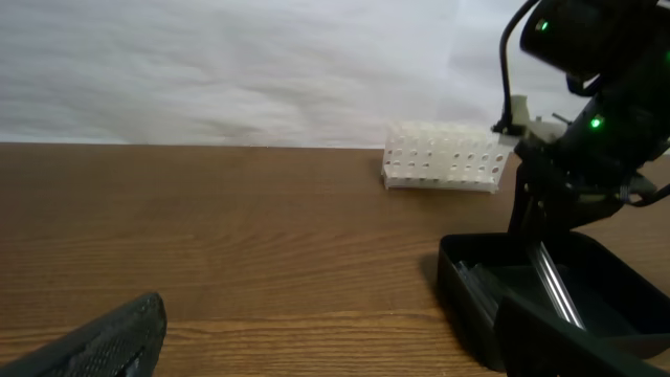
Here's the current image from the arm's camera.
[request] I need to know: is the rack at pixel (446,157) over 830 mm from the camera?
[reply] No
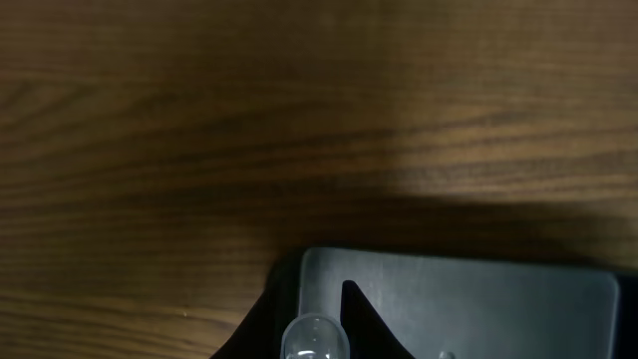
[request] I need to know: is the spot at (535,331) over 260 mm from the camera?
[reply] No
